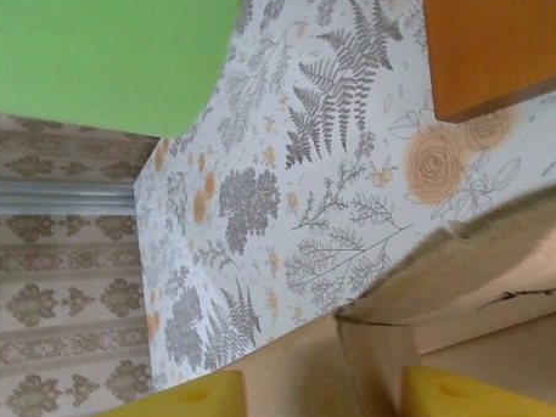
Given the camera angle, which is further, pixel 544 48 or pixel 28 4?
pixel 544 48

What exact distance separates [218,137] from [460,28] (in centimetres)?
34.3

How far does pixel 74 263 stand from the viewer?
0.839 meters

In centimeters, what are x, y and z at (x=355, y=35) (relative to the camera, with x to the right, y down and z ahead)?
(5.5, -12.2, 33.3)

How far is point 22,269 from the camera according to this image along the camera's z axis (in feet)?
2.622

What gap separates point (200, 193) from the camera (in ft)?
1.916

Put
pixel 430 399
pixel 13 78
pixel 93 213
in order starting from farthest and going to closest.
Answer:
pixel 93 213, pixel 13 78, pixel 430 399

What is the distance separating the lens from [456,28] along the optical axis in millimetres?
236

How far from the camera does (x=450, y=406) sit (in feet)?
0.232

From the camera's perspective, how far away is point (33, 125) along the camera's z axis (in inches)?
26.62

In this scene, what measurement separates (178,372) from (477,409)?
24.80 inches

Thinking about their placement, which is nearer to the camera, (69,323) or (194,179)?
(194,179)

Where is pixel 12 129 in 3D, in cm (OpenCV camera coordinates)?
(-36.0, -10.8, 67.5)

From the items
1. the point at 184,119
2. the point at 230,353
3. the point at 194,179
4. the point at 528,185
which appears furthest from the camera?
the point at 194,179

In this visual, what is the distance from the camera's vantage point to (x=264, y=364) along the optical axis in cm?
10.1

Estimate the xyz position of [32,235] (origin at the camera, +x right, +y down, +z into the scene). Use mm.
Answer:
(-409, 45, 825)

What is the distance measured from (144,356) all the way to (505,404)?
2.748ft

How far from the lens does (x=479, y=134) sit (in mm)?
244

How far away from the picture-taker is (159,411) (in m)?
0.075

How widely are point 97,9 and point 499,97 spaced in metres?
0.187

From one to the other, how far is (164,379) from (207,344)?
0.192 metres

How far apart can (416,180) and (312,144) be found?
117 mm

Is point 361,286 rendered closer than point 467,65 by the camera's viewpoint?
No
